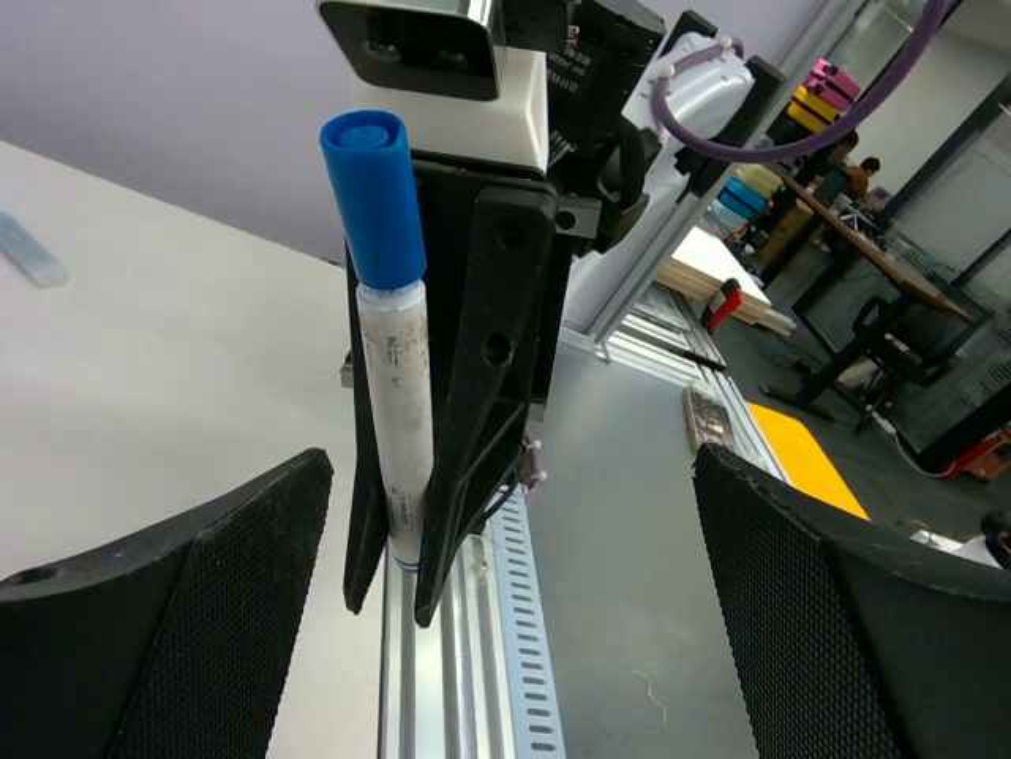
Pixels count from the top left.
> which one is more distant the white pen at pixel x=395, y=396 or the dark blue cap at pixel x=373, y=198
The white pen is further away.
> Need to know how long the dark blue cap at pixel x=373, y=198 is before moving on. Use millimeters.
Best guess, 33 millimeters.
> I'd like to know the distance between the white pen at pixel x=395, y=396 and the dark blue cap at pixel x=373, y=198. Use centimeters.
I get 5.1 centimeters.
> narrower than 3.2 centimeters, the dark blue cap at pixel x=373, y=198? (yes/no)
yes
